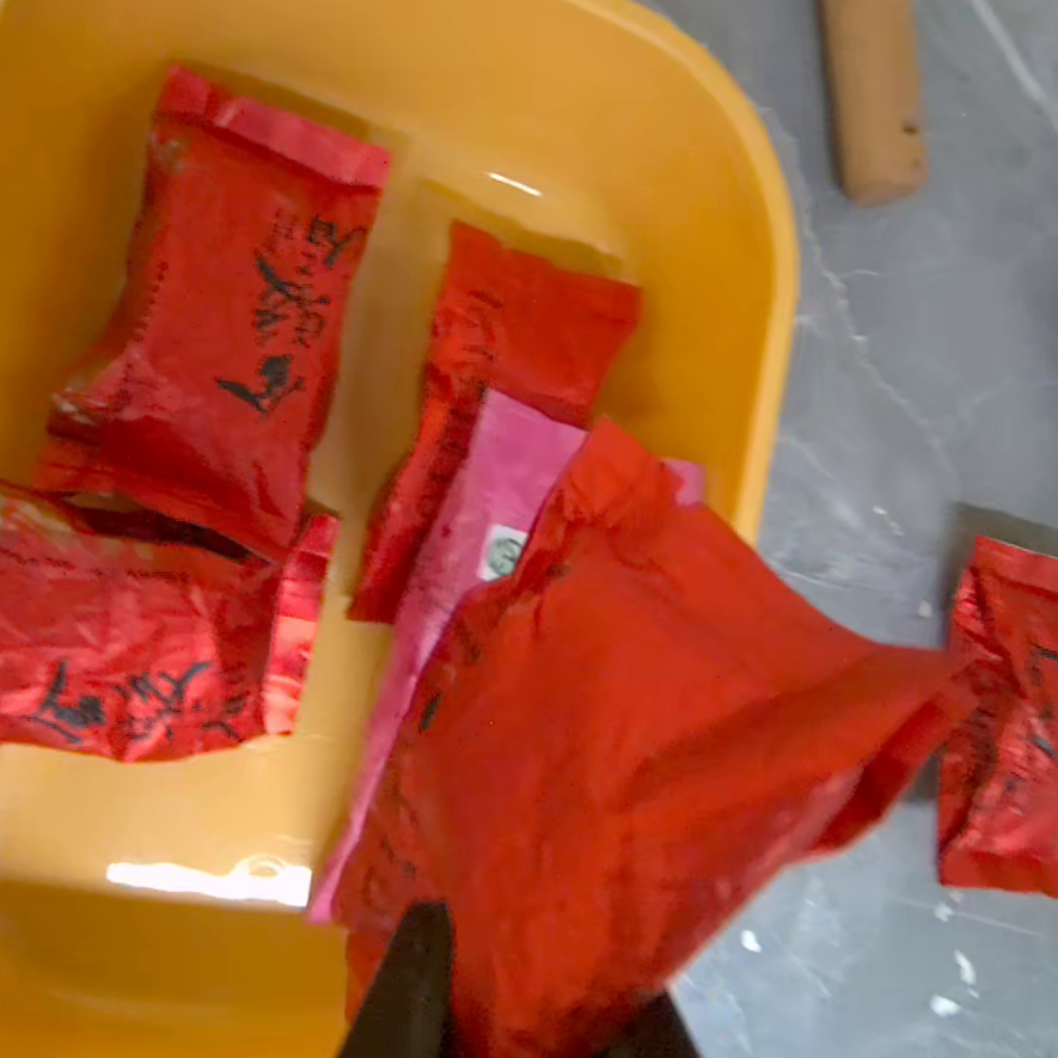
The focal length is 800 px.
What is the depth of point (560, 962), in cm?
7.0
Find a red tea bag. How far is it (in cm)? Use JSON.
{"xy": [71, 630], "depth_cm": 14.9}
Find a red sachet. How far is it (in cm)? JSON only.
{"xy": [190, 411], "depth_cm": 16.7}
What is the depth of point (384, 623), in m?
0.215
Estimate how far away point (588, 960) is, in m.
0.070
